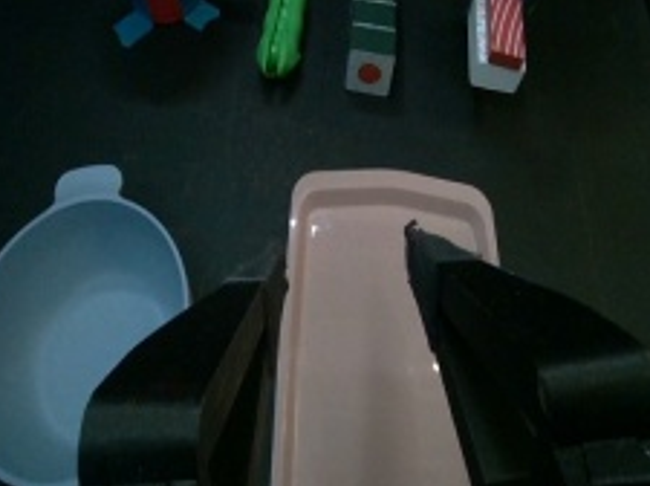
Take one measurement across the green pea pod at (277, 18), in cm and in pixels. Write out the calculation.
True span ≈ 3.4 cm
Endpoints: (263, 17), (303, 22)
Span in the image = √((303 - 263)² + (22 - 17)²) = 40 px
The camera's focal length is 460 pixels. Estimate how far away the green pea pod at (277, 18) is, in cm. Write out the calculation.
Depth = focal length · true span / span in the image = 460 · 3.4 / 40 = 39.1 cm
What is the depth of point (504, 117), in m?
0.393
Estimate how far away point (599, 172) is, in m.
0.378
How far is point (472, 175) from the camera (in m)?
0.366
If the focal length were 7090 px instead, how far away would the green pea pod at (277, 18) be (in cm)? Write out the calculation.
Depth = focal length · true span / span in the image = 7090 · 3.4 / 40 = 602.6 cm
